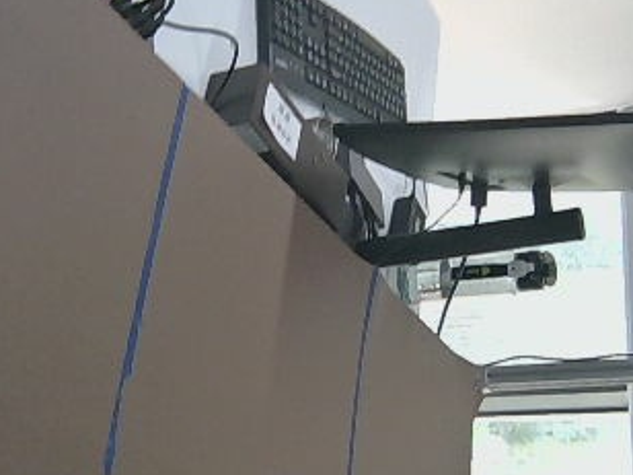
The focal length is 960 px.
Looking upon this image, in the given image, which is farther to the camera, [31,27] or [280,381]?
[280,381]

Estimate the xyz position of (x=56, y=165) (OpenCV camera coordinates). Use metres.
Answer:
(-0.195, -0.054, 0.719)

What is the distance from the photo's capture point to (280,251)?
39.86 inches

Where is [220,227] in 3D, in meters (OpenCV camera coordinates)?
(-0.092, -0.010, 0.916)

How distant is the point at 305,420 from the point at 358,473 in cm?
13.2

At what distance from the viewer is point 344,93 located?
1407 millimetres

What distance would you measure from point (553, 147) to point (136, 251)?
47.6 cm

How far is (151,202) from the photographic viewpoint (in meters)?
0.82

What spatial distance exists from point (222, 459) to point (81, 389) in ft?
0.65

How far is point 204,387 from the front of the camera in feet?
2.78

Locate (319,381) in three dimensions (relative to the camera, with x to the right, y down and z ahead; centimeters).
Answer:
(0.3, 15.9, 104.7)

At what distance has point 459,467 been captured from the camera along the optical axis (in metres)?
1.39

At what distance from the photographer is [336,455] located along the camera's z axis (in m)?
1.05

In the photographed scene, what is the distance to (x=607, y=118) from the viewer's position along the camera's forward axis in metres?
0.97

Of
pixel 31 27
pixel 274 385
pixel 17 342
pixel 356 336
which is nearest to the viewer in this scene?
pixel 17 342

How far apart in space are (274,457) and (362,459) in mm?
201

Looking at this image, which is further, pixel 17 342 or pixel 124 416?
pixel 124 416

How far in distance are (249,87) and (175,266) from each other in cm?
33.0

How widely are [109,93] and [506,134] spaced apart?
16.95 inches

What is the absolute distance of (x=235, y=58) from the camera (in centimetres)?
111.8

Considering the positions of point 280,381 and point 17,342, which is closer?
point 17,342

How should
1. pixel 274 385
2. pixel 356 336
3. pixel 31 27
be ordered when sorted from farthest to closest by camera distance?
pixel 356 336
pixel 274 385
pixel 31 27

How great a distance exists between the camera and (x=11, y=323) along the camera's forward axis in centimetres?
65.3
